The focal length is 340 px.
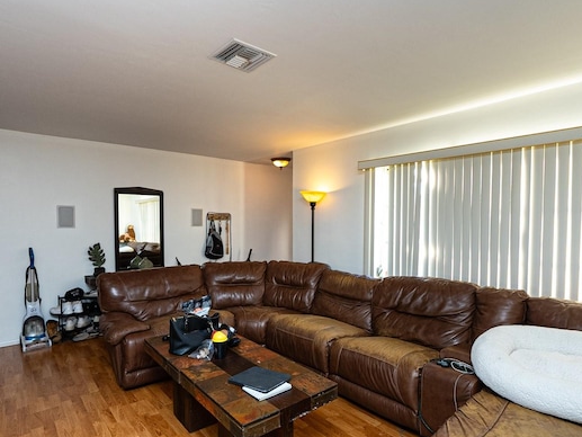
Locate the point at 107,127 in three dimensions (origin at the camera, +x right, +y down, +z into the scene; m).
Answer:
(-1.97, -0.96, 3.75)

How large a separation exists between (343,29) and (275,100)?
111 cm

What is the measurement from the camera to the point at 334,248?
439 cm

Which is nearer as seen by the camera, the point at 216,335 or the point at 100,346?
the point at 216,335

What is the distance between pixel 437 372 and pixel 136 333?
2344mm

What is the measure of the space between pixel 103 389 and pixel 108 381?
0.15 meters

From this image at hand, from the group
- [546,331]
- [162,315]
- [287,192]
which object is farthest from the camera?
[287,192]

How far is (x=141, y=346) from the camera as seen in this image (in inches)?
110

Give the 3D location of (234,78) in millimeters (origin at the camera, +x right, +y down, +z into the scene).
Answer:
(-392, -967, 2457)

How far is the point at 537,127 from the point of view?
8.94 feet

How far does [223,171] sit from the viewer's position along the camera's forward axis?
5.60 m

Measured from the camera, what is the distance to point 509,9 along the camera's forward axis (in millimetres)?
1704

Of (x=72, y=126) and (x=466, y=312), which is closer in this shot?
(x=466, y=312)

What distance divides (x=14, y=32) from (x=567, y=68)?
3.32m

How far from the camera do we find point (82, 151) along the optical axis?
14.3 feet

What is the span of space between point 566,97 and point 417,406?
2.46m

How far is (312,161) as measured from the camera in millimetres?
4698

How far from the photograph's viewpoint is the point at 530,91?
108 inches

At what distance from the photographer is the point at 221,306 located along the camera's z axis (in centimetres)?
396

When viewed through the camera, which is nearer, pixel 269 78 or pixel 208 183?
pixel 269 78

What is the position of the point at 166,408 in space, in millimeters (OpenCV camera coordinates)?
(-952, 1447, 2532)

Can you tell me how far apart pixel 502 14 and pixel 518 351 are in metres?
1.77

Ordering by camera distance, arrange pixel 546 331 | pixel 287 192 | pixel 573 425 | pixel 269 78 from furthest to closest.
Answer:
pixel 287 192 > pixel 269 78 > pixel 546 331 > pixel 573 425
